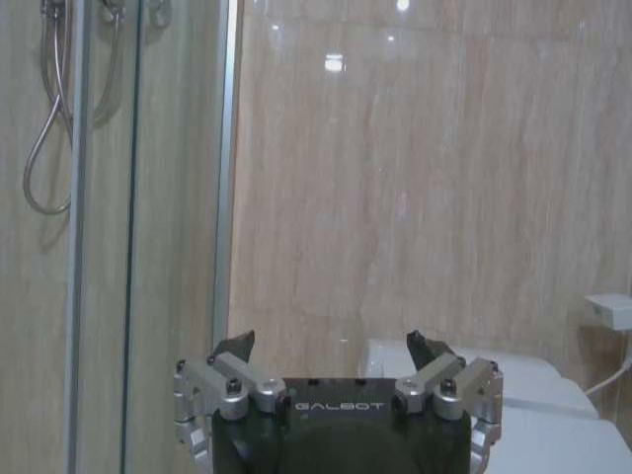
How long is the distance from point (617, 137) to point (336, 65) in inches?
29.60

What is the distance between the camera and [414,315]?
85.4cm

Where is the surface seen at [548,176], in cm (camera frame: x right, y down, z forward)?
(61.3, -12.4, 83.3)

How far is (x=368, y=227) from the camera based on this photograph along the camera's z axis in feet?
2.814

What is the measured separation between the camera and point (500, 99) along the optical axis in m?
0.837

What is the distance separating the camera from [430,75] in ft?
2.770

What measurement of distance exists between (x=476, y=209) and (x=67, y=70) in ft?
3.644

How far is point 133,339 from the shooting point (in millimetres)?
515

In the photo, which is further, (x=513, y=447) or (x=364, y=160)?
(x=364, y=160)

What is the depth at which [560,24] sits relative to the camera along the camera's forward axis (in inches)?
32.55

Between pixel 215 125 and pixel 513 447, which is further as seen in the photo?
pixel 215 125

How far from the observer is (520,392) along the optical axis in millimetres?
583

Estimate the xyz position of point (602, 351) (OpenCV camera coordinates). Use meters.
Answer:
(0.752, 0.222, 0.824)

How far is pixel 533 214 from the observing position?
0.836 m

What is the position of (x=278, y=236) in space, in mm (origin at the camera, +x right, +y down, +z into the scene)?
(-105, -5, 872)

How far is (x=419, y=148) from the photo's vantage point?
84.9 cm

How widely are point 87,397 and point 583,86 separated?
1.186 meters

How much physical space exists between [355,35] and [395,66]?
0.406ft

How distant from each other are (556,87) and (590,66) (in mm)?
93

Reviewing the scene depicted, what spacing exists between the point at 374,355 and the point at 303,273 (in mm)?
262

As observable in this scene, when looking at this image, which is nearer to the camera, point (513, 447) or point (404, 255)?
point (513, 447)
